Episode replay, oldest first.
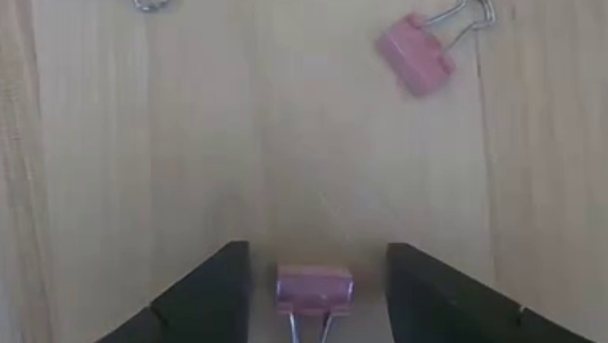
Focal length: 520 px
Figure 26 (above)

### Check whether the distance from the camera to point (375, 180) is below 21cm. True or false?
True

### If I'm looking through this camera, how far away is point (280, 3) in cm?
9.8cm

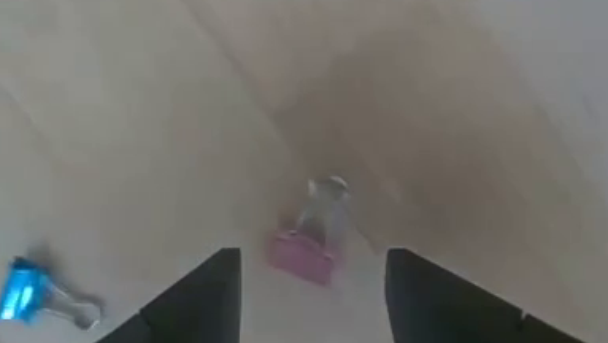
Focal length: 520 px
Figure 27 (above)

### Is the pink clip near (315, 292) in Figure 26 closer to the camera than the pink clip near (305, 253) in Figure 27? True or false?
True

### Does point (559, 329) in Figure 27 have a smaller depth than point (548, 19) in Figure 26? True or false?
True

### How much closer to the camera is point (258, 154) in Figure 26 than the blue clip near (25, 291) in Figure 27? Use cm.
2.0cm

